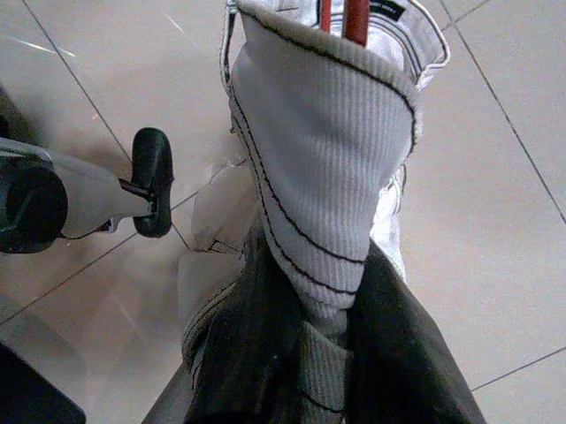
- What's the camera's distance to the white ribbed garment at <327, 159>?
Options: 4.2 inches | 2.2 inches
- 2.2 inches
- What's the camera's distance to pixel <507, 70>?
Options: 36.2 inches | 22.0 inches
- 22.0 inches
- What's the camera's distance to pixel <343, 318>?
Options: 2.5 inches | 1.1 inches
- 2.5 inches
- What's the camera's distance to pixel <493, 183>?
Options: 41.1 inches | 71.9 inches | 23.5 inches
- 23.5 inches
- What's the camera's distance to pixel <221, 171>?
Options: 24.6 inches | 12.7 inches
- 24.6 inches
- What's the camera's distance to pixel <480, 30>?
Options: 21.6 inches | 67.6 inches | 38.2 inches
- 21.6 inches
